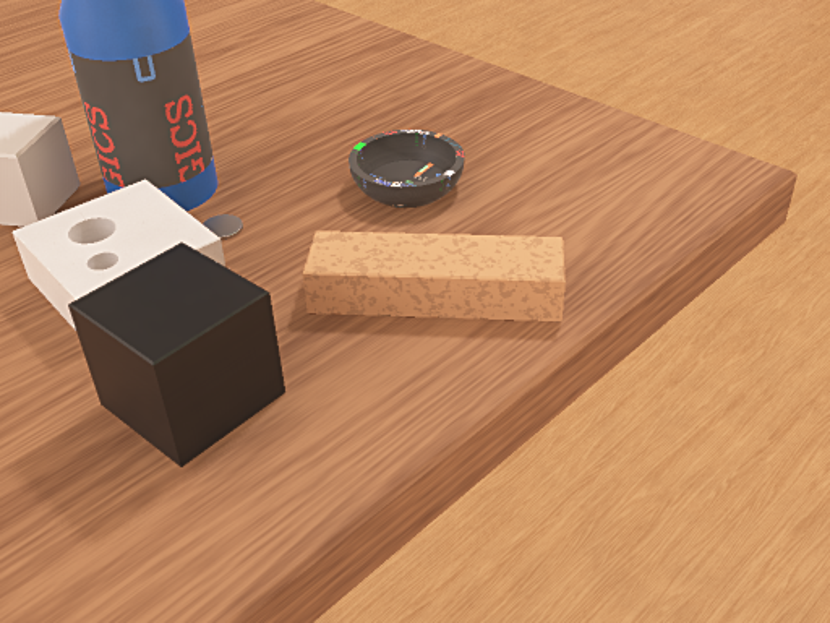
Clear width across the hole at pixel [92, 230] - 0.02 metres
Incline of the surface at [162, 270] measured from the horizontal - 0°
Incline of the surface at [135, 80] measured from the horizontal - 90°
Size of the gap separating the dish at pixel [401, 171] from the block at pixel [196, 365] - 0.10 metres
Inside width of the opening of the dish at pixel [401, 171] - 0.05 metres
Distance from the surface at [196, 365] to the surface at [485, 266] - 0.12 metres
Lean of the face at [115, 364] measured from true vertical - 0°
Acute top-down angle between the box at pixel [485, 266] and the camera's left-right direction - 5°
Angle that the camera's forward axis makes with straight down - 51°
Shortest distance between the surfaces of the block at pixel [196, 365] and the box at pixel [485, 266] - 0.04 metres
